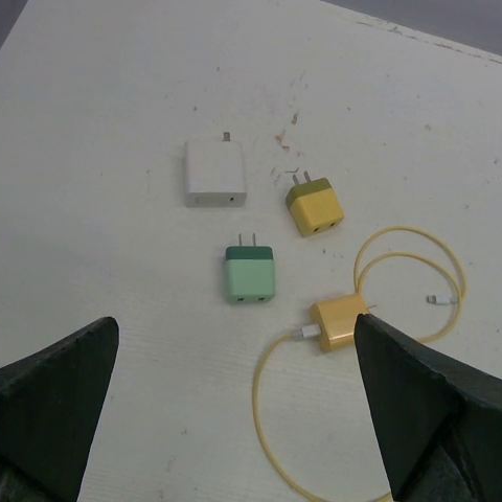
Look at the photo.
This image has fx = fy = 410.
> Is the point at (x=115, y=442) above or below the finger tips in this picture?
Below
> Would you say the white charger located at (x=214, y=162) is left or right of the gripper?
Left
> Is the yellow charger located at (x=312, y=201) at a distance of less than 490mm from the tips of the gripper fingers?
Yes
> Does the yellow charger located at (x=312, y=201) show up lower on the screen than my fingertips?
No
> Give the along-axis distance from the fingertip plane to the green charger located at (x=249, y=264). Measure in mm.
About 142mm
